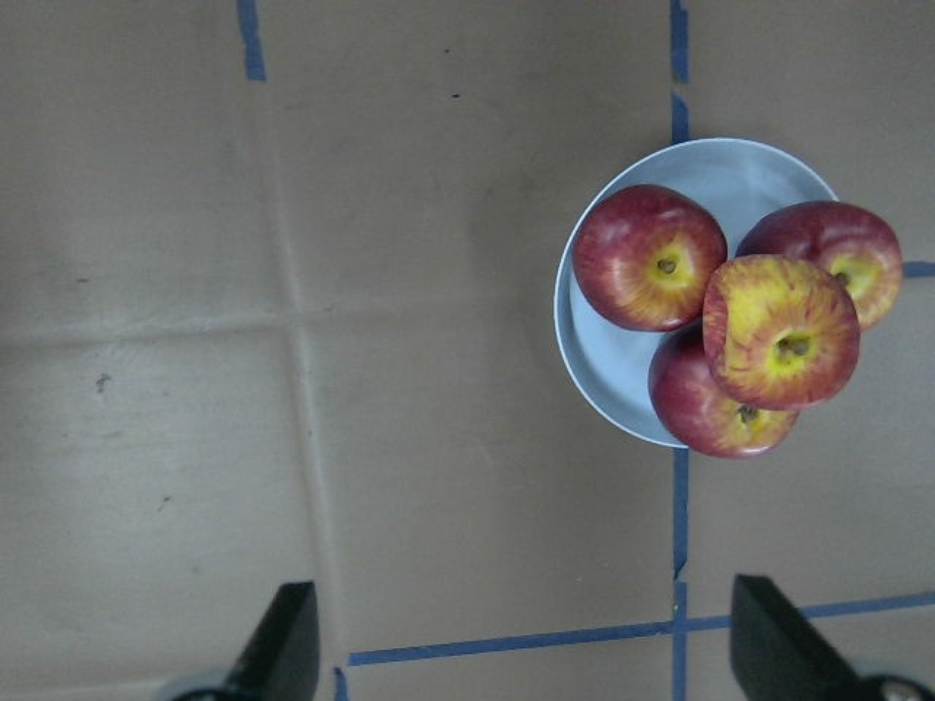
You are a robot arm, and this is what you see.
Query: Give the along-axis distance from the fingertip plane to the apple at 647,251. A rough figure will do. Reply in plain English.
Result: Moving straight along its axis, the tool tip reaches the level of the apple at 647,251 after 18 cm.
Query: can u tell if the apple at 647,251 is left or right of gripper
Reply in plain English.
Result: To grasp the apple at 647,251, the jaws have to slide right.
